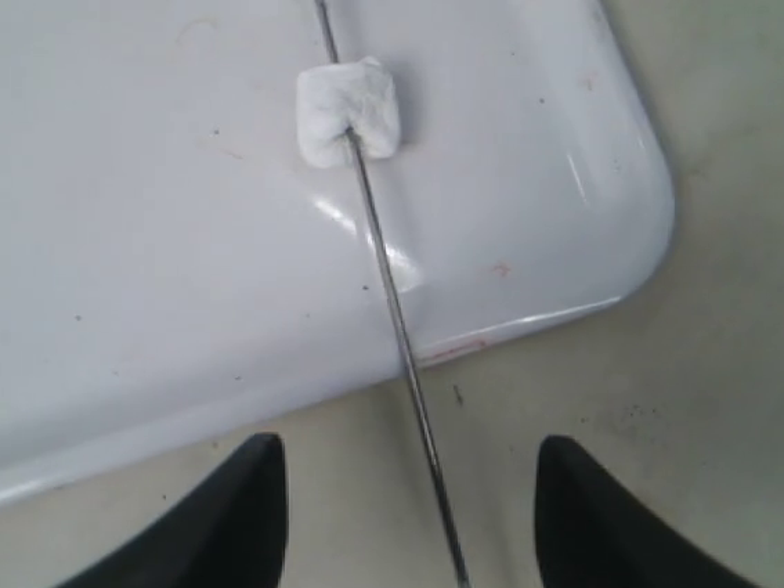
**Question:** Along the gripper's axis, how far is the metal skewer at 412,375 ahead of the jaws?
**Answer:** Something like 40 millimeters.

